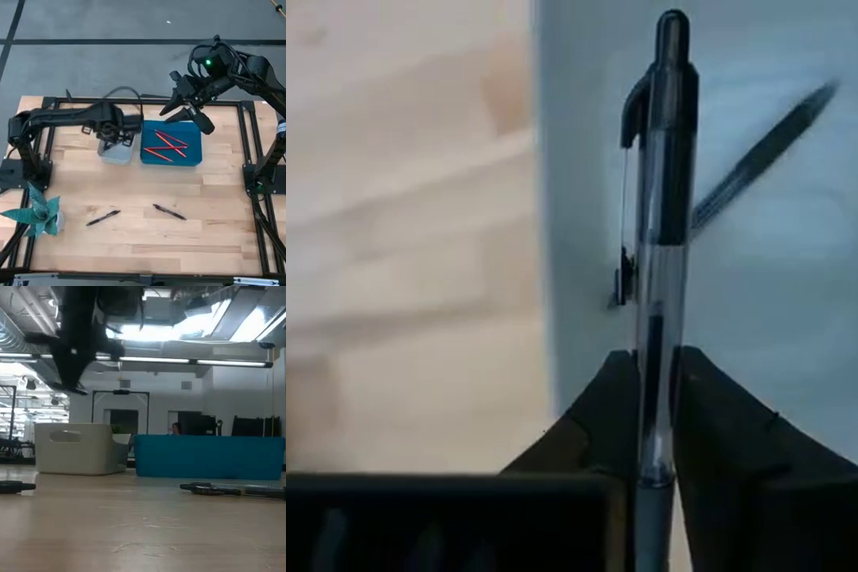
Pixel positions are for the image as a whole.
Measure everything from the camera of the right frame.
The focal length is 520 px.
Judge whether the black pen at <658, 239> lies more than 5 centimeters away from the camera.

yes

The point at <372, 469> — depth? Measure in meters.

0.312

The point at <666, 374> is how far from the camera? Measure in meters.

0.096

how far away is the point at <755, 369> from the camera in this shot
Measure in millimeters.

243

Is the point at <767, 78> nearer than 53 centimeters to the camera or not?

yes

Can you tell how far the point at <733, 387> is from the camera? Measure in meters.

0.087

